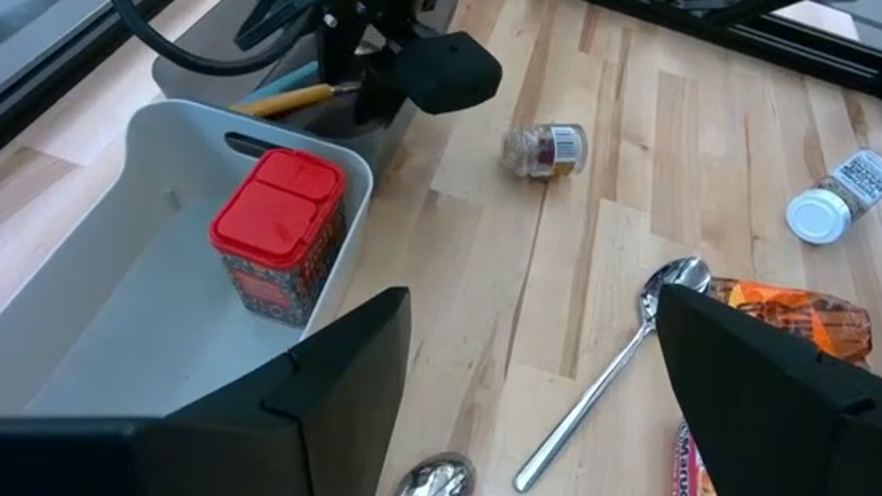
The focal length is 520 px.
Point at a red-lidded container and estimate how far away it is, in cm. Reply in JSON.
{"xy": [276, 227], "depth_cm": 25.3}
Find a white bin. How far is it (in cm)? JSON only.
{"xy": [116, 211], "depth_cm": 28.5}
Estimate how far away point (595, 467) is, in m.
0.30
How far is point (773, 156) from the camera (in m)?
0.50
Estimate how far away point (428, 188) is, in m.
0.39
